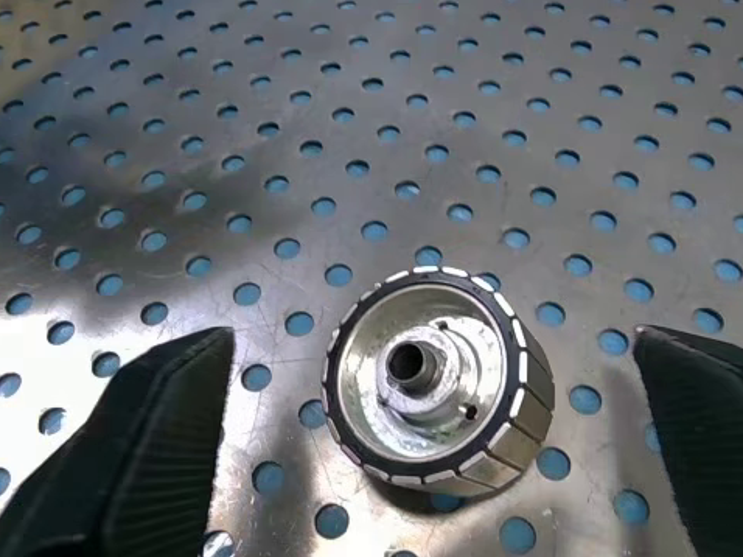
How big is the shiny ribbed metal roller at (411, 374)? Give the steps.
Real size: about 4.1 cm
Endpoints: (326, 357), (552, 402)
Size in pixels = sqrt((552 - 326)^2 + (402 - 357)^2) = 230 px
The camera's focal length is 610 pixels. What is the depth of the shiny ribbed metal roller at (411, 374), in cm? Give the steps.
Depth = focal length * real size / size in pixels = 610 * 4.1 / 230 = 10.9 cm
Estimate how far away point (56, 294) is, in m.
0.148
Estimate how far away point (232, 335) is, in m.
0.101
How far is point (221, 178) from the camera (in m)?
0.165
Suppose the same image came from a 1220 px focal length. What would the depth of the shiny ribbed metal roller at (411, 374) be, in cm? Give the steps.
Depth = focal length * real size / size in pixels = 1220 * 4.1 / 230 = 21.7 cm
